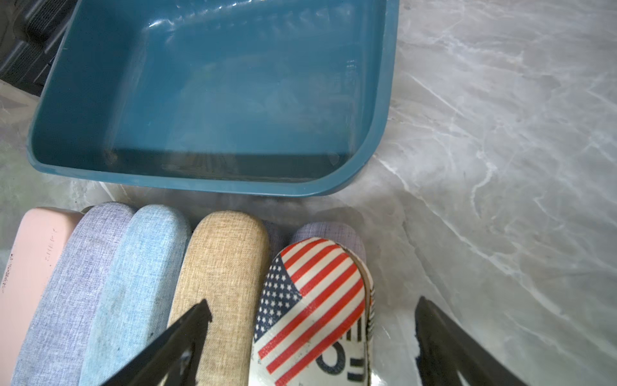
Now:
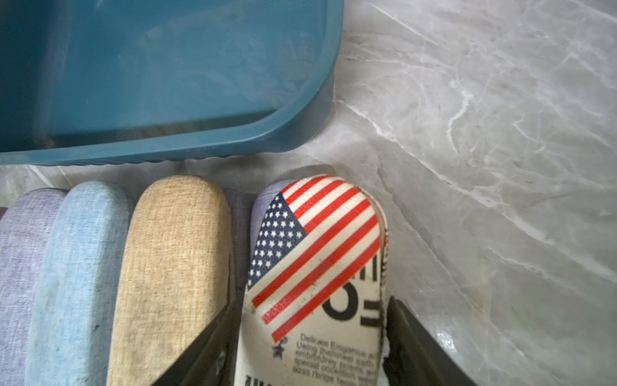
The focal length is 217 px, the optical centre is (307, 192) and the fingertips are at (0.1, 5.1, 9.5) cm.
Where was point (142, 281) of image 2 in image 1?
[195, 301]
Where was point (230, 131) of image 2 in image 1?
[275, 185]
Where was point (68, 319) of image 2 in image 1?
[130, 324]
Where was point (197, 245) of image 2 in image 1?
[244, 275]
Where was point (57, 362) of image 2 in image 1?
[117, 360]
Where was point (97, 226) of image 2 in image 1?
[162, 247]
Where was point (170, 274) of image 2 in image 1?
[218, 298]
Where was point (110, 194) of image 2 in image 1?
[174, 220]
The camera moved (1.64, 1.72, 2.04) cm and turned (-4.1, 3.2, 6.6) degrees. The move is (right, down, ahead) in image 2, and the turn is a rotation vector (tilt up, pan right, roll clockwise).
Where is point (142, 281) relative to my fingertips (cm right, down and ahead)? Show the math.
In image 1: (195, 301)
Lens distortion: small
Without the rotation = (195, 301) rotated by (4.1, -3.2, -6.6) degrees = (196, 298)
Parallax in x = 196 - 142 = 54 px
Pixels from centre = 196 - 307 = -111 px
Depth = (focal length * move right - pixels from centre * move ahead) / parallax = (217 * 1.64 - (-111) * 2.04) / 54 = (355.88 - (-226.44)) / 54 = 582.32 / 54 = 10.8 cm
Right of the camera: about -8.2 cm
Down from the camera: about 4.2 cm
Offset = (right, down, depth) - fingertips = (-8.2, 4.2, 10.8) - (0.1, 5.1, 9.5) = (-8.3, -0.9, 1.3) cm
If I closed now, would that point be between the fingertips? no
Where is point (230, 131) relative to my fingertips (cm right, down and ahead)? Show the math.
In image 1: (275, 185)
Lens distortion: small, but non-square pixels can throw off triangulation
Depth by eye: about 10.7 cm
Right of the camera: about -3.8 cm
Down from the camera: about -2.8 cm
Offset = (right, down, depth) - fingertips = (-3.8, -2.8, 10.7) - (0.1, 5.1, 9.5) = (-3.9, -7.9, 1.2) cm
If I closed now, would that point be between the fingertips? no
